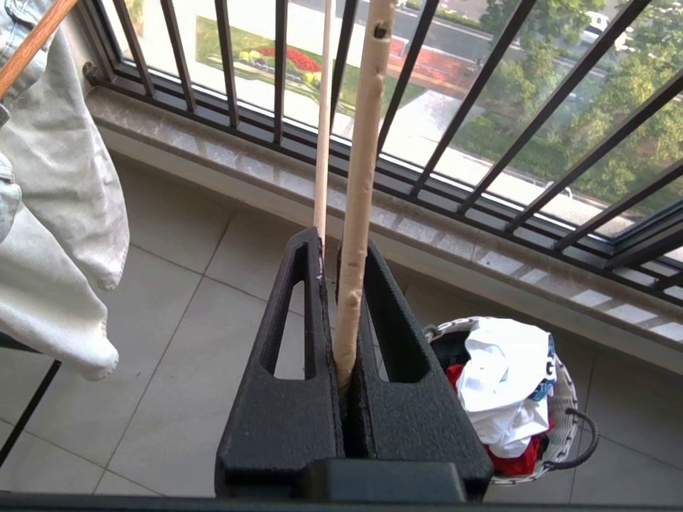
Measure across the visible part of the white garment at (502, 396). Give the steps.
Actual span ≈ 29.5 cm
Opposite edges: (502, 319), (502, 456)
Span in the image = 456 - 319 = 137 px
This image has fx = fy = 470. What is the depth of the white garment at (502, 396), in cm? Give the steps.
Depth = focal length × actual span / span in the image = 470 × 29.5 / 137 = 101.2 cm
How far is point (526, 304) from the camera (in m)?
1.322
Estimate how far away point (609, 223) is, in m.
1.115
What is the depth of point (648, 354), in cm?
128.7
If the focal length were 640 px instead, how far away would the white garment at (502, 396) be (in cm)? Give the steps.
Depth = focal length × actual span / span in the image = 640 × 29.5 / 137 = 137.8 cm
